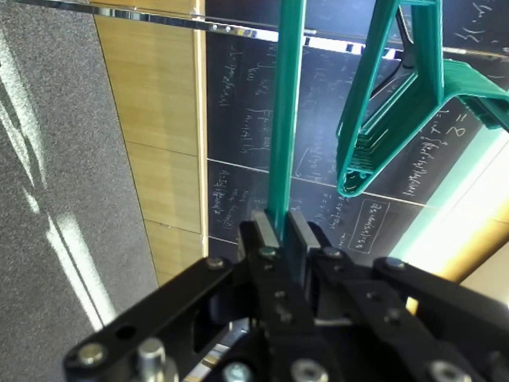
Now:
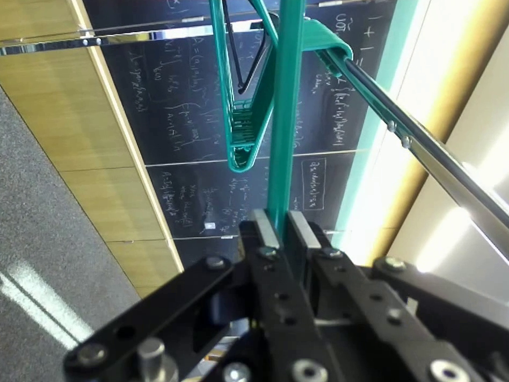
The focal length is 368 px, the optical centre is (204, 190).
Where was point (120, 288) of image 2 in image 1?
[143, 267]
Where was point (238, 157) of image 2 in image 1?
[346, 181]
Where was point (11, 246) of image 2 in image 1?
[66, 197]
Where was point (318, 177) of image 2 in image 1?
[375, 220]
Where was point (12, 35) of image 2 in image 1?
[128, 2]
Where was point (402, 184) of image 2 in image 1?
[462, 253]
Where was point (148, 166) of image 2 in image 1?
[210, 160]
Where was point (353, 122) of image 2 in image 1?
[432, 176]
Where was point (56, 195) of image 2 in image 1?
[116, 161]
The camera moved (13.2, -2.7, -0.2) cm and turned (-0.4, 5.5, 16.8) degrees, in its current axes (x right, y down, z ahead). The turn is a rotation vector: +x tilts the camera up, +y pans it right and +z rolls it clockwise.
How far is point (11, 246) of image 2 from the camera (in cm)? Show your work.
Same point in image 1: (66, 197)
Lens distortion: small
Without the rotation = (66, 197) rotated by (0.4, -5.5, -16.8) degrees = (33, 241)
Disparity in x = 33 - 11 = 22 px
Pixels from centre = 33 - 204 = -171 px
Depth = (focal length * move right - pixels from centre * move ahead) / disparity = (368 * 13.2 - (-171) * (-0.2)) / 22 = (4857.6 - 34.2) / 22 = 4823.4 / 22 = 219.2 cm
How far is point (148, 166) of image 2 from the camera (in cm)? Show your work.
Same point in image 1: (210, 160)
Lens distortion: small
Without the rotation = (210, 160) rotated by (0.4, -5.5, -16.8) degrees = (166, 162)
Disparity in x = 166 - 148 = 18 px
Pixels from centre = 166 - 204 = -38 px
Depth = (focal length * move right - pixels from centre * move ahead) / disparity = (368 * 13.2 - (-38) * (-0.2)) / 18 = (4857.6 - 7.6) / 18 = 4850 / 18 = 269.4 cm
